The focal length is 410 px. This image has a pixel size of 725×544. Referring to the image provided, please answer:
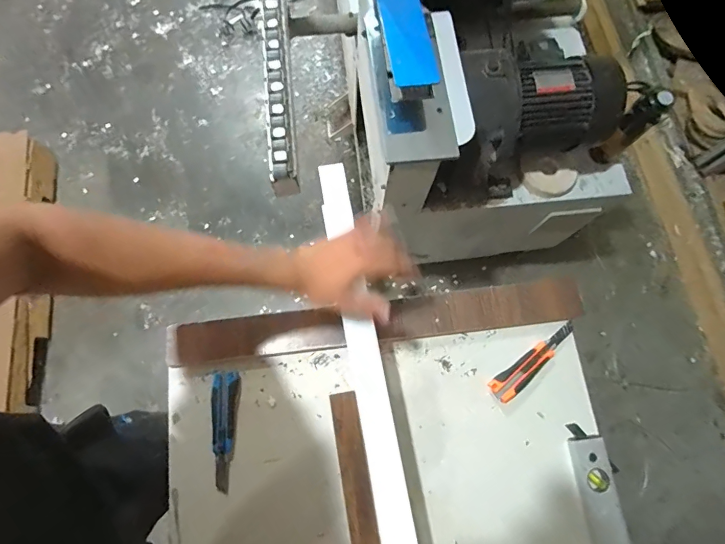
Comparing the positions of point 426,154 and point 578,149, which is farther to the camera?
point 578,149

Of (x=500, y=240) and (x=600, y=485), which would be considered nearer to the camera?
(x=600, y=485)

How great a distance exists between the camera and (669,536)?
4.495ft

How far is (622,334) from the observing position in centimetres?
146.6

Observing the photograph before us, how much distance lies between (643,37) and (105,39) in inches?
92.91

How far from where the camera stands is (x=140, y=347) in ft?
4.625

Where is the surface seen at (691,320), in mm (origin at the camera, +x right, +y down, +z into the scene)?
(1162, 171, 1440)

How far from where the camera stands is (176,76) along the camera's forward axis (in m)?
1.734

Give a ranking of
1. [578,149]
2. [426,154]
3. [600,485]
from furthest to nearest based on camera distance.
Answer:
[578,149], [426,154], [600,485]

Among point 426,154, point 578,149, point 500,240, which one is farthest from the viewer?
point 500,240

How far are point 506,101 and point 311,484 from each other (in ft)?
2.581

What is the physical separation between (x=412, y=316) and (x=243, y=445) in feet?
1.131

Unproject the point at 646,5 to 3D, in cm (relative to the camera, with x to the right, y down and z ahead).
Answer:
(130.3, -122.2, 187.2)

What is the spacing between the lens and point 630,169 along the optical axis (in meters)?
1.651

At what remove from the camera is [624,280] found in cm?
151.3

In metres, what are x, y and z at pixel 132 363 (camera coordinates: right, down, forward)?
(-0.779, 0.309, 1.380)

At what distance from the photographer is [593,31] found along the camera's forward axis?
6.559ft

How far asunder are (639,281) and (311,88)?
1.505 meters

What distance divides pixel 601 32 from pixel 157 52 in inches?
81.65

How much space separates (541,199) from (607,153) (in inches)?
7.25

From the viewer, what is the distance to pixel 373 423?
0.648 meters

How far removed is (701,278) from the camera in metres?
1.515

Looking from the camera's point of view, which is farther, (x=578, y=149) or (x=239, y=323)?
(x=578, y=149)
